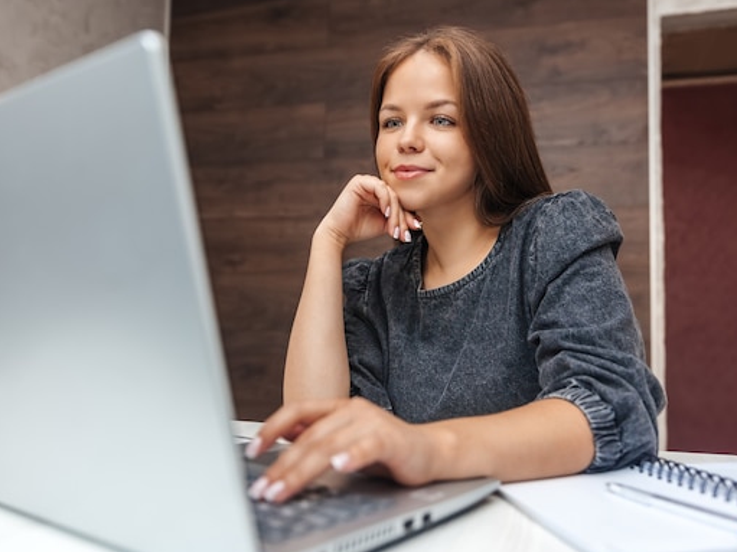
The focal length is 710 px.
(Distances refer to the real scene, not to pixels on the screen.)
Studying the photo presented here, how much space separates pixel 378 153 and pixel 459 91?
157 mm

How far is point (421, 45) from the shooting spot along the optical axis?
1.08m

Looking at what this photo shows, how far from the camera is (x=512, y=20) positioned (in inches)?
92.8

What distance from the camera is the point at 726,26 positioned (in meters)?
2.34

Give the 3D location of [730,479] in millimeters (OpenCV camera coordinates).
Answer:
(307, 173, 611)

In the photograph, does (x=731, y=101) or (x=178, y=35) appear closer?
(x=178, y=35)

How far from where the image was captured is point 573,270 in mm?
852

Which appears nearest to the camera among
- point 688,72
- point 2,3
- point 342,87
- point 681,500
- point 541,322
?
point 681,500

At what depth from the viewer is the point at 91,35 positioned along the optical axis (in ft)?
7.85

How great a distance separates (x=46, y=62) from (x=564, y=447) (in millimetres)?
2102

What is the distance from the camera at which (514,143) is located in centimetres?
105

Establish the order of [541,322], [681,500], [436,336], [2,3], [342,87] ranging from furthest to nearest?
[342,87], [2,3], [436,336], [541,322], [681,500]

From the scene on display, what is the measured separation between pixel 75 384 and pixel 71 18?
87.6 inches

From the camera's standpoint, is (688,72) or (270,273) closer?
(270,273)

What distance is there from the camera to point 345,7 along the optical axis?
2.56 m

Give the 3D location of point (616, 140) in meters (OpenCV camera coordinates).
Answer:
(0.78, -0.43, 2.25)

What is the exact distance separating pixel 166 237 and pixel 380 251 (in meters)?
2.12

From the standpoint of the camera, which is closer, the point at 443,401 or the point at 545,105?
the point at 443,401

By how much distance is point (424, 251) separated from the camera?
1.17m

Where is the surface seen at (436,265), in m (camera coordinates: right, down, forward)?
(0.11, -0.02, 1.13)

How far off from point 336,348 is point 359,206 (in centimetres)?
24

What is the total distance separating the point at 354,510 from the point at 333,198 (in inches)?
82.8

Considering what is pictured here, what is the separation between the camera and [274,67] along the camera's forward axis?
2.65 metres
